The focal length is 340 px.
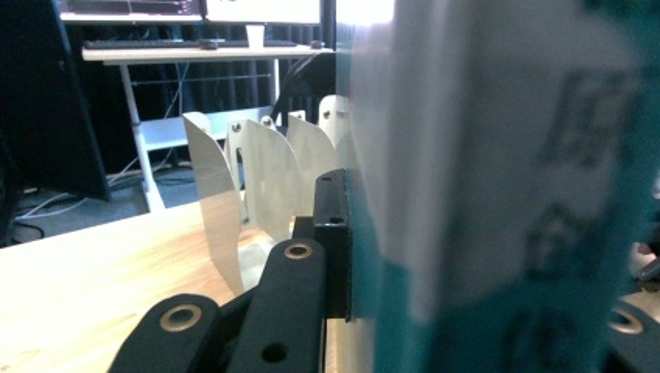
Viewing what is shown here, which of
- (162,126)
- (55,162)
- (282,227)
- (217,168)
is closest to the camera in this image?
(217,168)

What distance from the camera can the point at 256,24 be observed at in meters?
1.496

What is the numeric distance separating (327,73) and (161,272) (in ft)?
2.771

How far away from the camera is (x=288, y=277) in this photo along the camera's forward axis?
73 mm

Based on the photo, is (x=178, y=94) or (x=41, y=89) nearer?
(x=41, y=89)

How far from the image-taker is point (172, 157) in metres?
2.028

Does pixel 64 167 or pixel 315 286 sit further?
pixel 64 167

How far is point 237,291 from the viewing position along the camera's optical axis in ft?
1.068

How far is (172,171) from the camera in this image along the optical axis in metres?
2.046

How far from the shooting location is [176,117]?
1869 mm

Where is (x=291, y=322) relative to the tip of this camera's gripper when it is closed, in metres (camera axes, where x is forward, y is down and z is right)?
(-0.052, 0.018, -0.017)

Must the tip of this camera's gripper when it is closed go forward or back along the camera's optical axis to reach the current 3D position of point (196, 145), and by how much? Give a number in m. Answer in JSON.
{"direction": "forward", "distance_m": 0.186}

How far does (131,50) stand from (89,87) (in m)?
0.424

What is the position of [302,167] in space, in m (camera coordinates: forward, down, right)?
(0.393, -0.022, -0.030)

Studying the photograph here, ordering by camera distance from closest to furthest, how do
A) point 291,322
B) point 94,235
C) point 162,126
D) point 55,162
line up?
1. point 291,322
2. point 94,235
3. point 55,162
4. point 162,126

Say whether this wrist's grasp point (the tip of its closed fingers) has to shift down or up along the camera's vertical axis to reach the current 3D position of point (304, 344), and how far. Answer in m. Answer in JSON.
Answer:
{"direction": "down", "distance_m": 0.019}

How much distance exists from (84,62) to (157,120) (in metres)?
0.386

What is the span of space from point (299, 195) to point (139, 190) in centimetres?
181.8

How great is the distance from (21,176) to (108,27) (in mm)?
852

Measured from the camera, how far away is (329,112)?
1.368ft

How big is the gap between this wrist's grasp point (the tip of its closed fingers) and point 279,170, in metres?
0.238

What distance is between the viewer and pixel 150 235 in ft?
1.408

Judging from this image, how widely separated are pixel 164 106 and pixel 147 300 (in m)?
1.745

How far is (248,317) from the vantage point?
6.1 cm

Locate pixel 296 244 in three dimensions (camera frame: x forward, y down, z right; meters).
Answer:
(0.085, 0.015, -0.008)

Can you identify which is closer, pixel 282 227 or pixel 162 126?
pixel 282 227

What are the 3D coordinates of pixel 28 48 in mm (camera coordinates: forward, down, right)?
(1290, -530, -1153)
